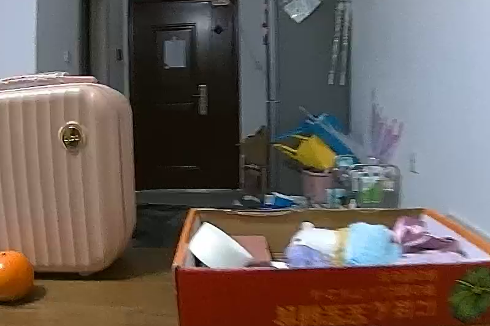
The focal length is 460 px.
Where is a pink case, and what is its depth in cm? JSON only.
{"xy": [25, 178], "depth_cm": 51.5}
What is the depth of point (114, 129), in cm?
53.0
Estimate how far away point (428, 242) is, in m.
0.491
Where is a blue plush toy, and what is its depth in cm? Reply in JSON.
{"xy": [368, 243], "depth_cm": 47.7}
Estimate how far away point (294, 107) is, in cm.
299.9
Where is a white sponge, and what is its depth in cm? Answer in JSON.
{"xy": [218, 246], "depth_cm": 45.2}
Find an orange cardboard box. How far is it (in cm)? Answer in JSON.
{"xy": [338, 303], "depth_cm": 39.6}
